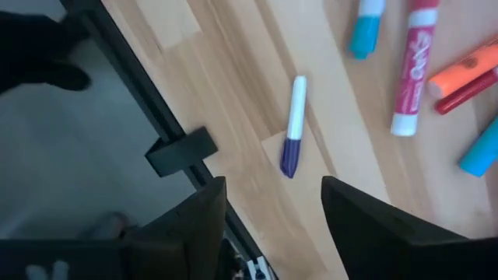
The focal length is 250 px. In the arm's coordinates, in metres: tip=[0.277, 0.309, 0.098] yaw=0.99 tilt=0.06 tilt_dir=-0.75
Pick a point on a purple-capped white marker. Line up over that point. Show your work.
Purple-capped white marker: at (292, 127)
Where the gripper would land: (264, 109)
Offset right in the picture ≈ 0.023 m
Offset up in the picture ≈ -0.013 m
Picture right, in the arm's axes = (cos(yaw), sin(yaw)) = (cos(0.99), sin(0.99)) = (0.549, 0.836)
Picture up, in the arm's axes = (-sin(yaw), cos(yaw)) = (-0.836, 0.549)
Move = offset right × picture right + offset up × picture up = 0.023 × (0.549, 0.836) + (-0.013) × (-0.836, 0.549) = (0.023, 0.012) m
Target = tip + move = (0.277, 0.309) + (0.023, 0.012) = (0.300, 0.321) m
Distance to move = √(0.023² + 0.012²) = 0.026 m
Lined up before moving (within 0.02 m)? 0.026 ≥ 0.02, so no
